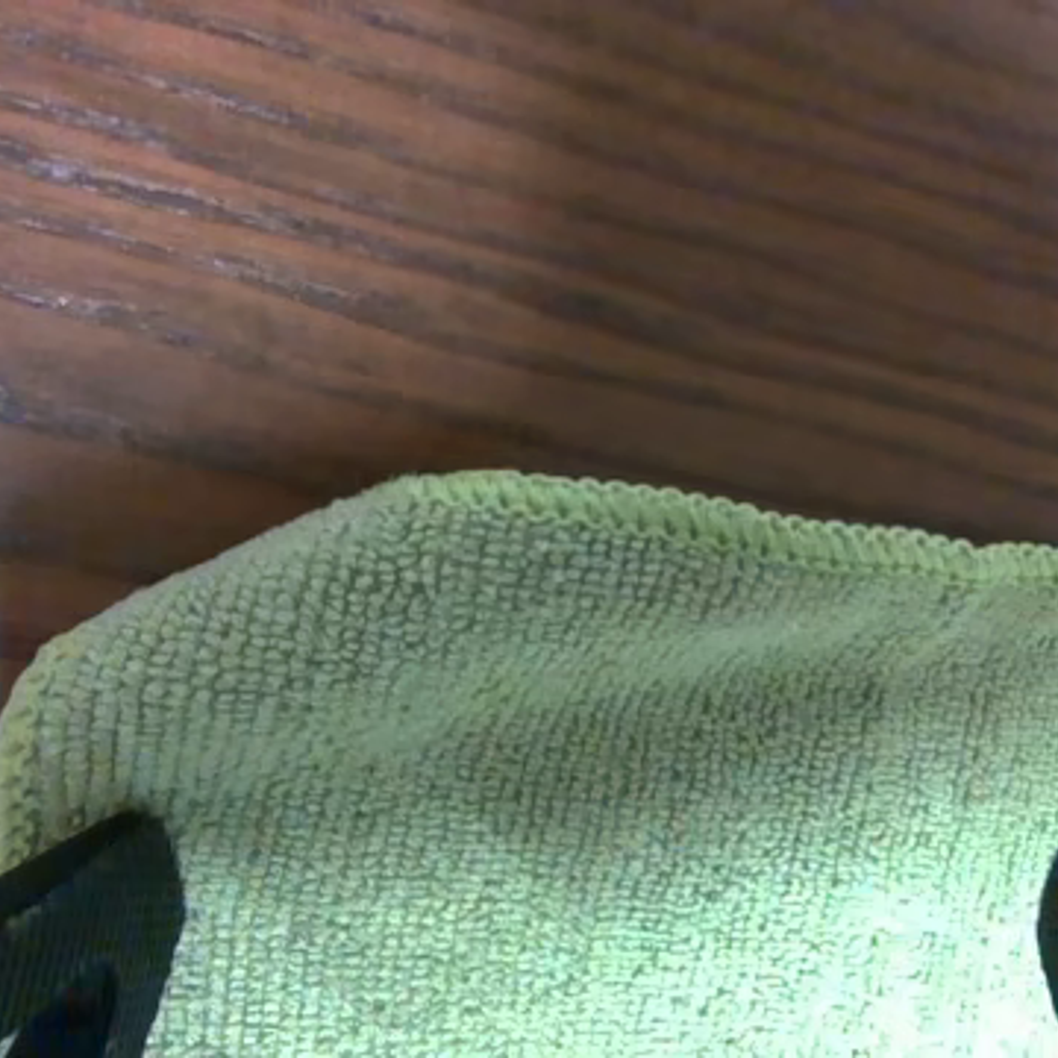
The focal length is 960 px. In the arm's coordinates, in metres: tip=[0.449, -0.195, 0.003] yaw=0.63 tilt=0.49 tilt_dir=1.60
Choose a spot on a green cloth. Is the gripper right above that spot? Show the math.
Green cloth: pixel (621, 762)
Spot straight below the gripper: (560, 829)
Gap right in the image: about 0.007 m
Gap up in the image: about 0.006 m
Image right, in the arm's axes = (cos(yaw), sin(yaw)) = (cos(0.63), sin(0.63)) = (0.808, 0.589)
Image up, in the arm's axes = (-sin(yaw), cos(yaw)) = (-0.589, 0.808)
Move = gap right * image right + gap up * image up = 0.007 * (0.808, 0.589) + 0.006 * (-0.589, 0.808) = (0.002, 0.009) m
Goal = tip + move = (0.449, -0.195) + (0.002, 0.009) = (0.451, -0.186) m
Distance to move = sqrt(0.002^2 + 0.009^2) = 0.009 m
Lined up (within 0.02 m)? 0.009 < 0.02, so yes
